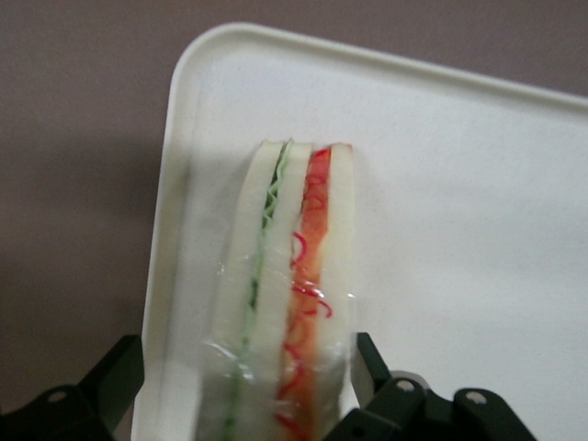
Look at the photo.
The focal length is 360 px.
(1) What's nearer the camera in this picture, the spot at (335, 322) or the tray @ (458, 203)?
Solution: spot at (335, 322)
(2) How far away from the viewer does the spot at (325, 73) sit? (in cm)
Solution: 17.8
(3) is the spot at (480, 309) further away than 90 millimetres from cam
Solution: yes
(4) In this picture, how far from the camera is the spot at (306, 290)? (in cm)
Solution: 13.1
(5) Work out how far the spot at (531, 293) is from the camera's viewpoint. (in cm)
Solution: 20.0
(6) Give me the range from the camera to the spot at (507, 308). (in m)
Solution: 0.201
